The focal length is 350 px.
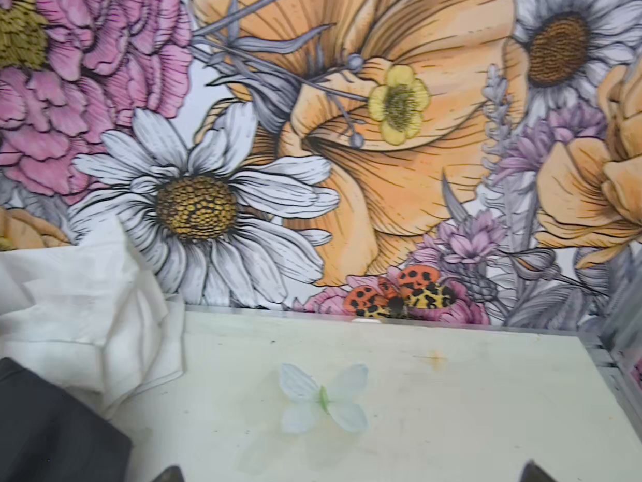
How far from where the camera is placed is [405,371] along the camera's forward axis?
0.39 metres

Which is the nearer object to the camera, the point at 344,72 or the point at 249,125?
the point at 344,72

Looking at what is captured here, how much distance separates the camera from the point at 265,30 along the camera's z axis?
0.34 metres

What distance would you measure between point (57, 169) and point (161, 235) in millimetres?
123

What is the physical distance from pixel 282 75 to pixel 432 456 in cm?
36.9

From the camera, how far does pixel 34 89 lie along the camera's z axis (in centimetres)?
39.5

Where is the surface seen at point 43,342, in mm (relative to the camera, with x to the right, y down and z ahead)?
(-250, 88, 331)

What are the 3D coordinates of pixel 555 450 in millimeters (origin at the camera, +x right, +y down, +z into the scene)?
(234, 195, 306)

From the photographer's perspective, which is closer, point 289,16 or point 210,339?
point 289,16

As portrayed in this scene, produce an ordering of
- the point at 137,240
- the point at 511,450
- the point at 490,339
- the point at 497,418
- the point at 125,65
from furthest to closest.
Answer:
the point at 137,240 > the point at 490,339 > the point at 125,65 > the point at 497,418 > the point at 511,450

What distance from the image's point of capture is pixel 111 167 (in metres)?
0.43

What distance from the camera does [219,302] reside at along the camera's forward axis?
0.51 m

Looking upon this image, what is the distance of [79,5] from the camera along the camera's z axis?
1.153 feet

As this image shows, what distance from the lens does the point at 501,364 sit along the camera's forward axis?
392 mm

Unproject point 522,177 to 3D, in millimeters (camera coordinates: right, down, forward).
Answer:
(217, -62, 364)

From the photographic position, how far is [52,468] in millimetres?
250

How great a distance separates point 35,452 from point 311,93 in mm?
349

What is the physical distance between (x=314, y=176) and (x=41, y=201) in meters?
0.34

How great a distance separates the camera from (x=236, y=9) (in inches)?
13.13

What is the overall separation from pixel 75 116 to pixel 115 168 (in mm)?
55

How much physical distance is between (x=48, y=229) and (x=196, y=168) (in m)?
0.23

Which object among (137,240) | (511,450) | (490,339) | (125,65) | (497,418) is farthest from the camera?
(137,240)

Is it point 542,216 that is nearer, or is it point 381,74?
point 381,74
